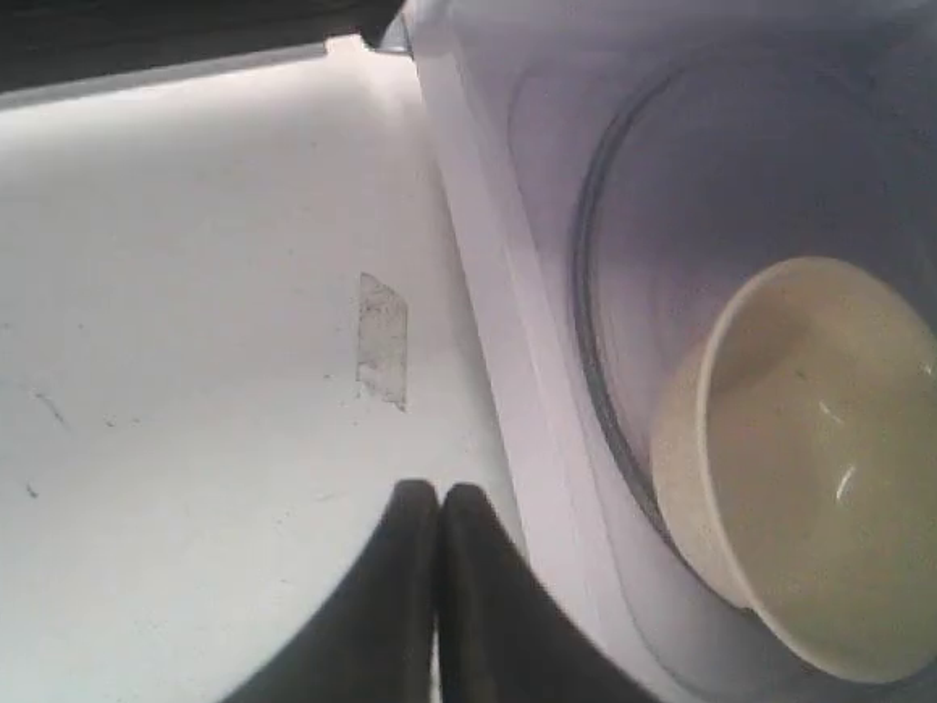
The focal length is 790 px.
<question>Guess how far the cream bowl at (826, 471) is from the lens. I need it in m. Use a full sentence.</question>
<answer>Seen from the camera, the cream bowl at (826, 471) lies at a depth of 0.318 m.</answer>
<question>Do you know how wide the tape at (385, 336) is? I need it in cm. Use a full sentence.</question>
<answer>To fit around the tape at (385, 336), the fingers should spread 1.9 cm.</answer>
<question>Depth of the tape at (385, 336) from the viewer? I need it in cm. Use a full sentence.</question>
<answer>From where the picture was taken, the tape at (385, 336) is about 30.5 cm away.</answer>
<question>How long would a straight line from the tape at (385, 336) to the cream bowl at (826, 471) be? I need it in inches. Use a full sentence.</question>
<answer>distance from the tape at (385, 336) to the cream bowl at (826, 471) is roughly 7.2 in</answer>
